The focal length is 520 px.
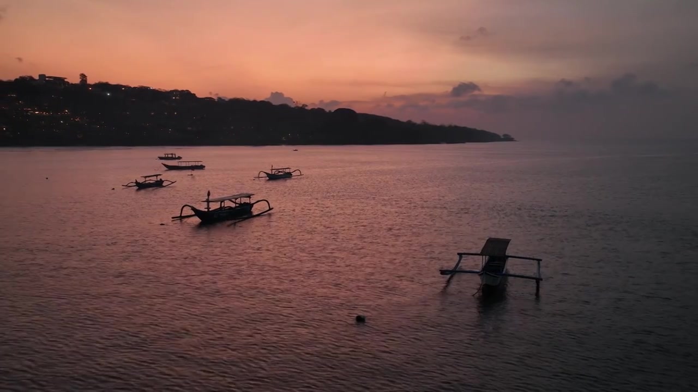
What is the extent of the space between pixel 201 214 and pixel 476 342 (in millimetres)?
30900

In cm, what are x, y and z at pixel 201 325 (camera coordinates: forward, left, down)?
(2150, 611, 537)

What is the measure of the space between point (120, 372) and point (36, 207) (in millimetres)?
45463

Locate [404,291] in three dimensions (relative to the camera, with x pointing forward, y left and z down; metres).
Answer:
(26.23, -2.80, 4.81)

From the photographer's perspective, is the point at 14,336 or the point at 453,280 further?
the point at 453,280

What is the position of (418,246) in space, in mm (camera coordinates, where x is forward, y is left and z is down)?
(36688, -4917, 3606)

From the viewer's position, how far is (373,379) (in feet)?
56.1

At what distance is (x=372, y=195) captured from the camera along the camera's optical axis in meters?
69.6

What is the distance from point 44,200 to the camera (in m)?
61.2

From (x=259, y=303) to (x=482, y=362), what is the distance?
35.3 feet

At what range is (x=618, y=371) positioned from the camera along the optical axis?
17.8 m

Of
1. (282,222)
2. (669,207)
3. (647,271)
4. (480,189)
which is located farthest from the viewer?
(480,189)

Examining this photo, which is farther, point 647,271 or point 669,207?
point 669,207

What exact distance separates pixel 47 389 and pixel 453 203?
49.5m

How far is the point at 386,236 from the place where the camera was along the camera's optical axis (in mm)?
40812

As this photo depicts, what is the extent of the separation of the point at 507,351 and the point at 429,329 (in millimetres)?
3264

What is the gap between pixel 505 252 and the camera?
28.3 m

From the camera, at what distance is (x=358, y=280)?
28.1 m

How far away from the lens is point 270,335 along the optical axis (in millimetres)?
20578

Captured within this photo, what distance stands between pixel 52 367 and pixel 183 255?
1647 centimetres

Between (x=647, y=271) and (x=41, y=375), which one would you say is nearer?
(x=41, y=375)

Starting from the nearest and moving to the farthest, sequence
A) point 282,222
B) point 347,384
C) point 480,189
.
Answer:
point 347,384 < point 282,222 < point 480,189

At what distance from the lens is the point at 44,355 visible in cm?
1861
